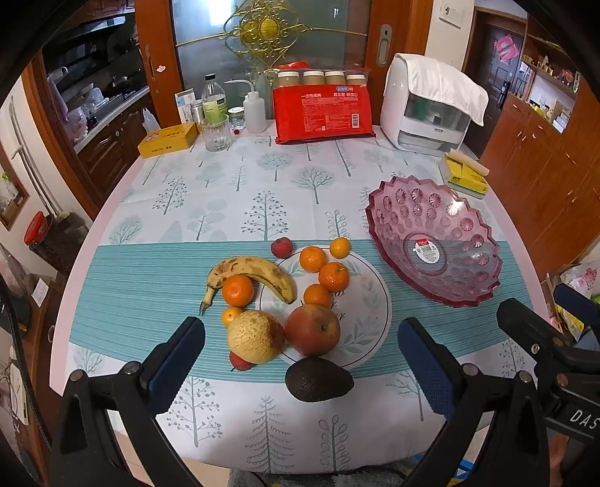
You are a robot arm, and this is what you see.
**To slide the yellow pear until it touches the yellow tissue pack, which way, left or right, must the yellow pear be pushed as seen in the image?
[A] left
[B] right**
B

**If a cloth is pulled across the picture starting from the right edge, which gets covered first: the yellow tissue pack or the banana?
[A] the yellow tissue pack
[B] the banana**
A

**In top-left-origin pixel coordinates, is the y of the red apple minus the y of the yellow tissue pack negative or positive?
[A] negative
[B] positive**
B

